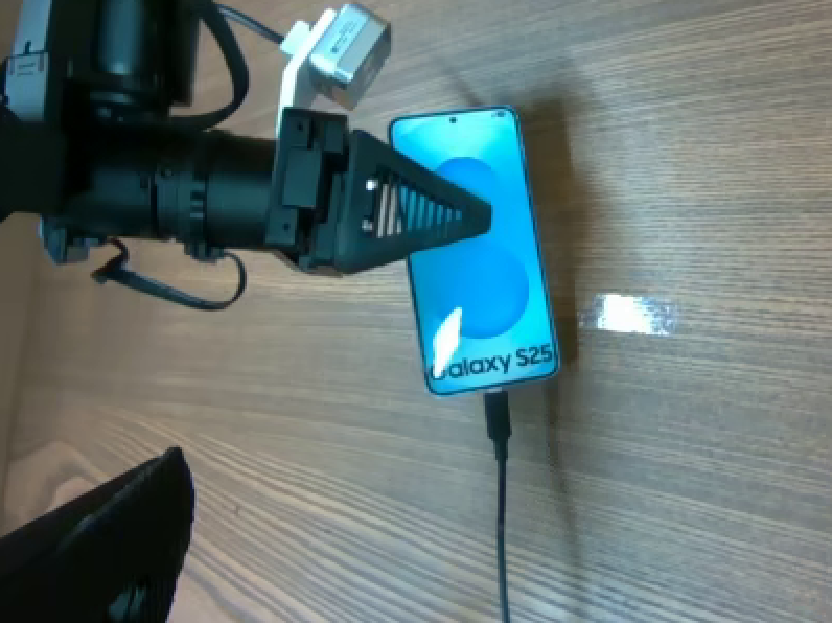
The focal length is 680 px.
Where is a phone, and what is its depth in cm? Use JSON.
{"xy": [475, 279], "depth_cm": 34.0}
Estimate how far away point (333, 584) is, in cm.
43.6
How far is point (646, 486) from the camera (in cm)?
32.2
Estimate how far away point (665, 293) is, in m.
0.330
